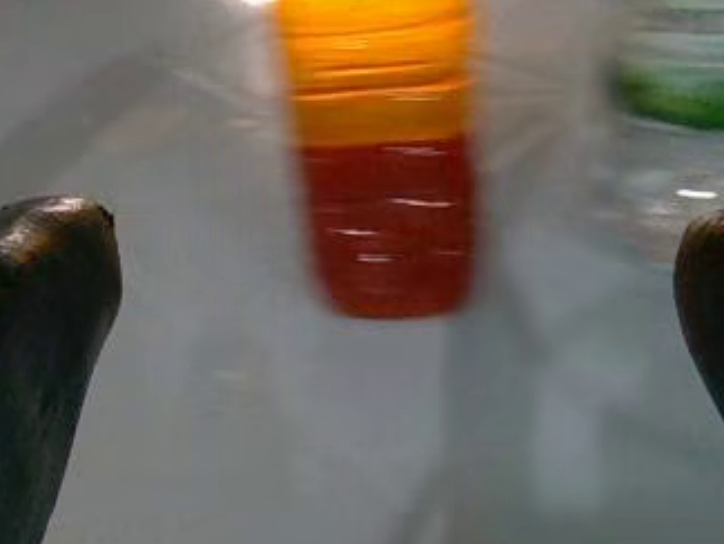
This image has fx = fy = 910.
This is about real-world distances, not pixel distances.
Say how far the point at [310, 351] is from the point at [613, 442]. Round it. ~4 inches
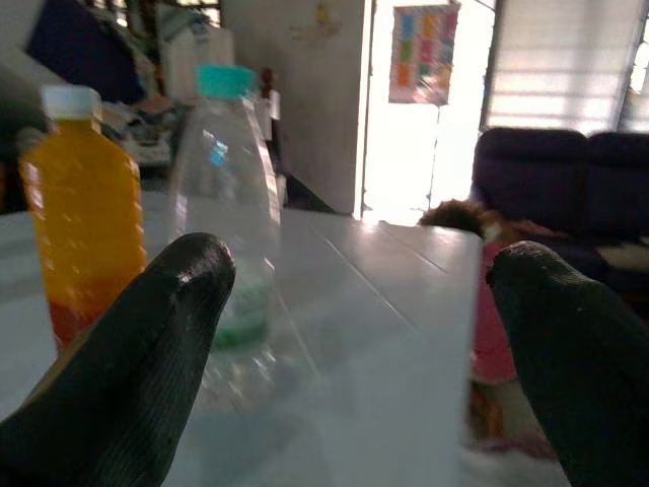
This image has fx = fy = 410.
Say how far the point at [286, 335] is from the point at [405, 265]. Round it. ~9 inches
